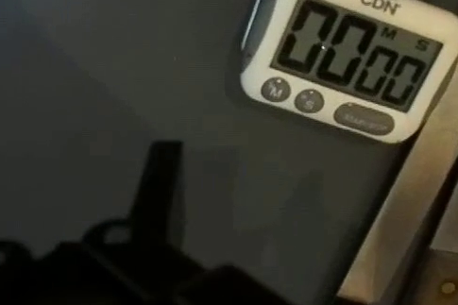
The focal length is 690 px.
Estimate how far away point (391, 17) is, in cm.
27.2
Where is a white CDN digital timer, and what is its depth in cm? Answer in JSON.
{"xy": [350, 53], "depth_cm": 28.0}
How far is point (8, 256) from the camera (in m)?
0.11
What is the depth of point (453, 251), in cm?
34.1
